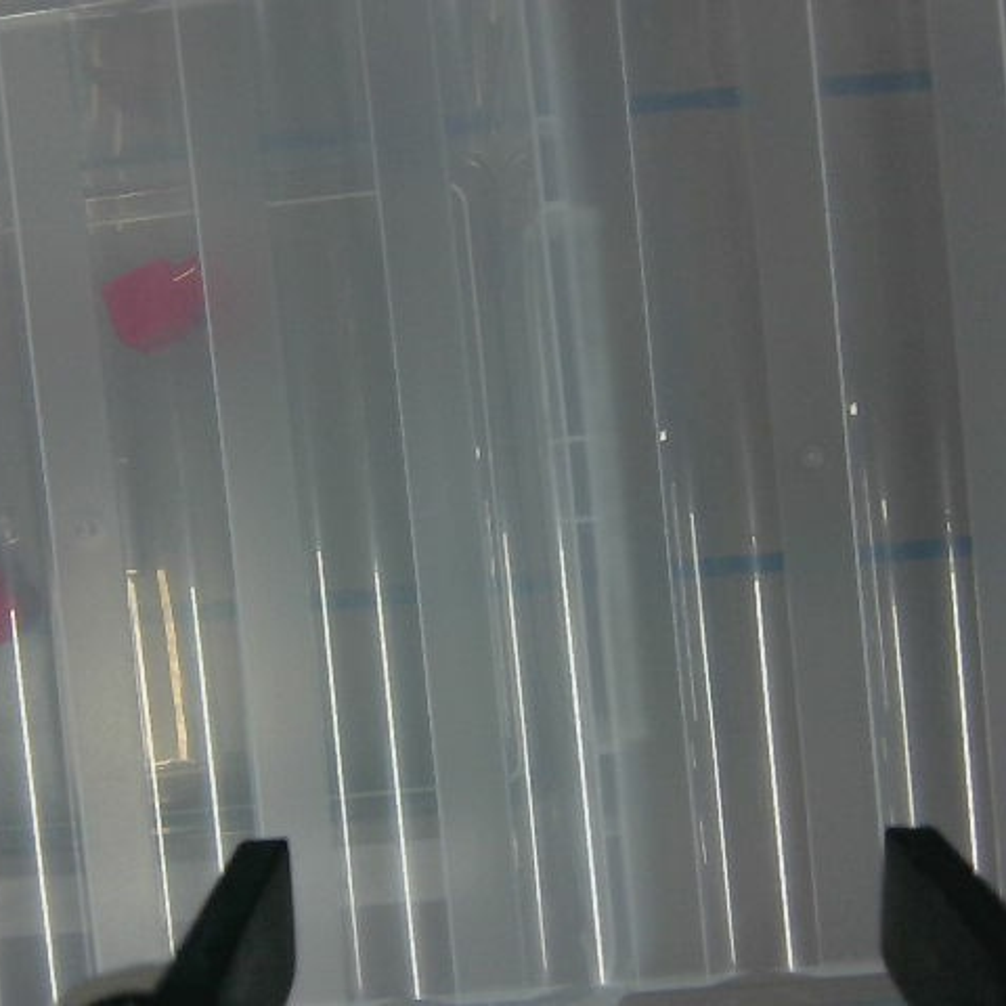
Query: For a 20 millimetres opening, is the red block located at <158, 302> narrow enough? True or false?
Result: False
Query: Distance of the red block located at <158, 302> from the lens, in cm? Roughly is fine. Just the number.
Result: 50
